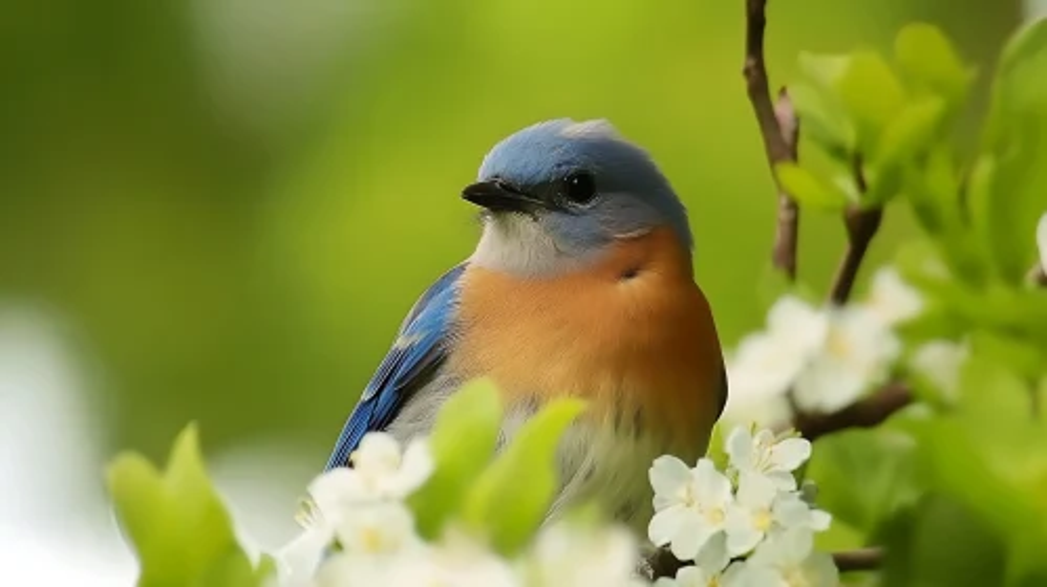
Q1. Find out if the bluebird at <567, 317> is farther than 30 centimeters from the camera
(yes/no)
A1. Yes.

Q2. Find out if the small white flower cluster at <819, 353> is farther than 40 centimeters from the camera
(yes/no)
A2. Yes.

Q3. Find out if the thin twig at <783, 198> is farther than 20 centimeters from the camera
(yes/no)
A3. Yes.

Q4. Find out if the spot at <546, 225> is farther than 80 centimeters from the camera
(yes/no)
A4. No.

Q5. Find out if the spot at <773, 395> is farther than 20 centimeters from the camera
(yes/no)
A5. Yes.

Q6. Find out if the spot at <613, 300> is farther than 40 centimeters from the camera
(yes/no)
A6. Yes.

